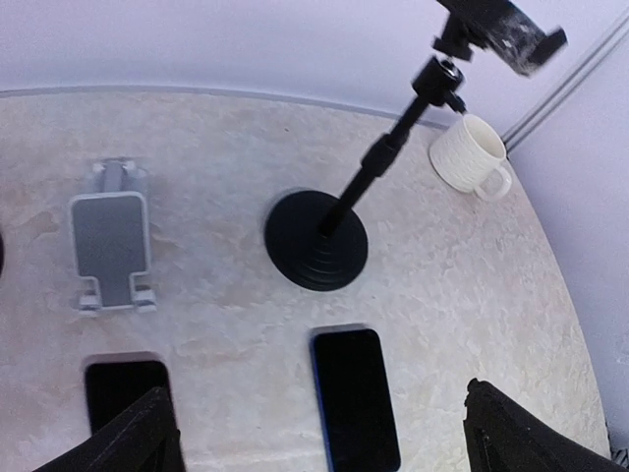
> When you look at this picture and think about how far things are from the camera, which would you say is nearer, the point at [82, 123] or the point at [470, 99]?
The point at [82, 123]
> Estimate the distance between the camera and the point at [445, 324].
Approximately 14.9 inches
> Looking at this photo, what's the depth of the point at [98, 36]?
Approximately 12.5 inches
